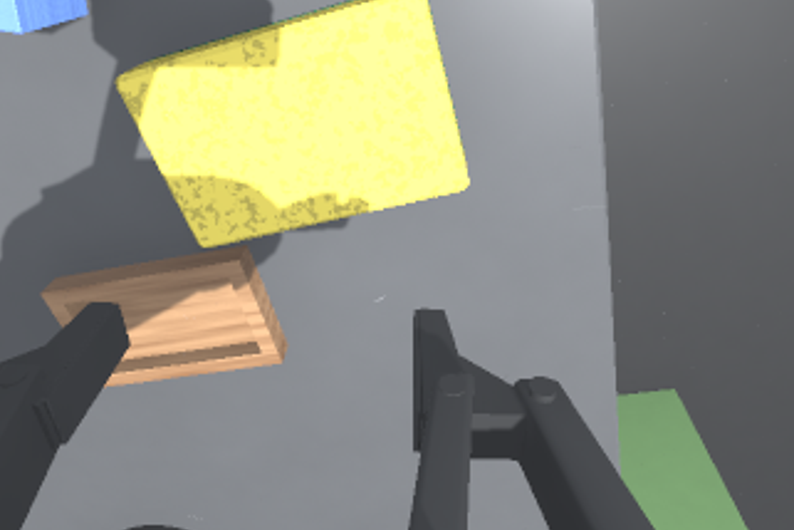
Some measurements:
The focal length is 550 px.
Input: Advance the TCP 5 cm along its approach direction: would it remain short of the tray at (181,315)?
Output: Yes.
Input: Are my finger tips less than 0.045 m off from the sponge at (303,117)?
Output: No.
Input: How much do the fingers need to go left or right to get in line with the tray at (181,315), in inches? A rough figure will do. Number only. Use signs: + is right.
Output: -3
